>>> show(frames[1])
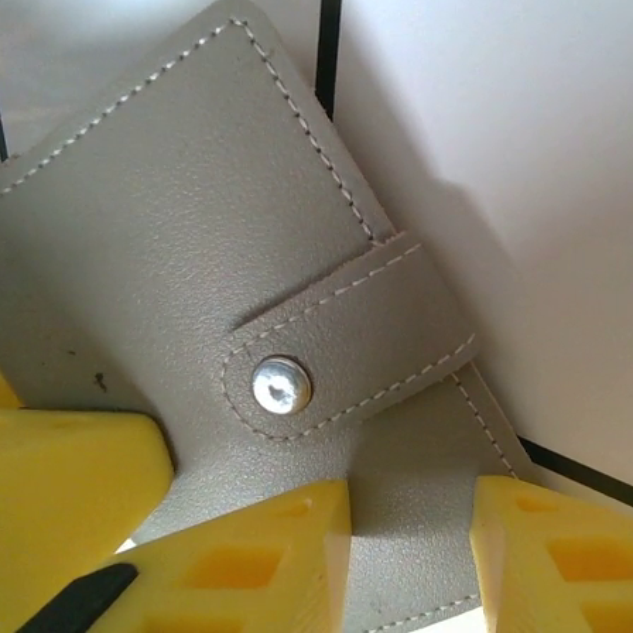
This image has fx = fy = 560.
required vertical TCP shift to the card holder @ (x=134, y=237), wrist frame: Up: 41 millimetres
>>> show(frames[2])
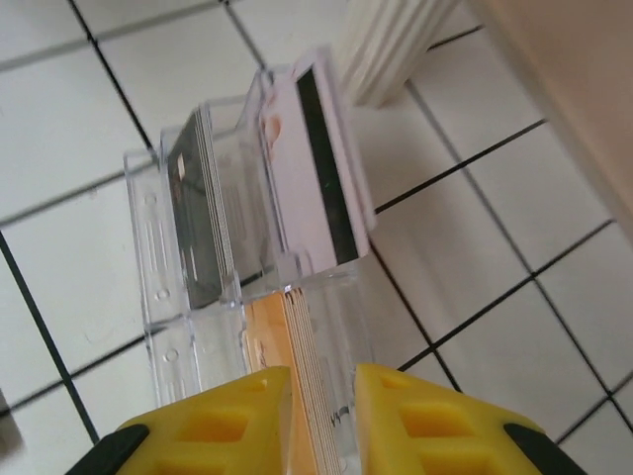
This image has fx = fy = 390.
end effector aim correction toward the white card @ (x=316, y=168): Left: 2 millimetres, up: 26 millimetres
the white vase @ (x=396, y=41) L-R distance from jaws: Right: 44 millimetres
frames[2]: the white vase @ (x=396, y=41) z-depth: 228 millimetres
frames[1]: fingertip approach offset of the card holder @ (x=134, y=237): 18 millimetres
